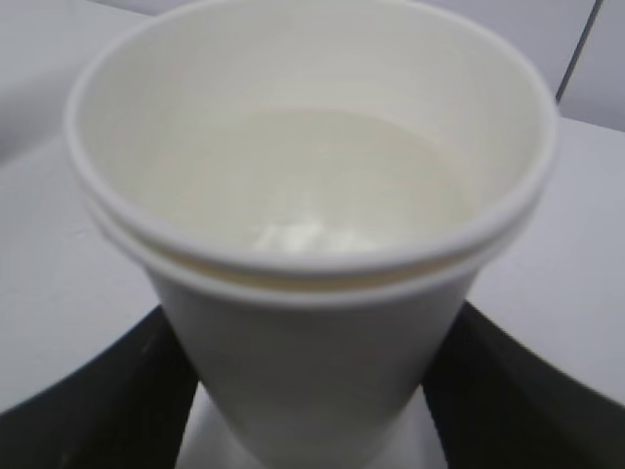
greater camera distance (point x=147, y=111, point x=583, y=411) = point x=147, y=111
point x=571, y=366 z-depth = 16 centimetres
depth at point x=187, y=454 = 13 centimetres
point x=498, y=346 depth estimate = 9 centimetres
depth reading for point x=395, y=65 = 11 centimetres
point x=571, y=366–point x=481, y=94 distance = 11 centimetres
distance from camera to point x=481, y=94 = 9 centimetres
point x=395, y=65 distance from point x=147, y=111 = 5 centimetres
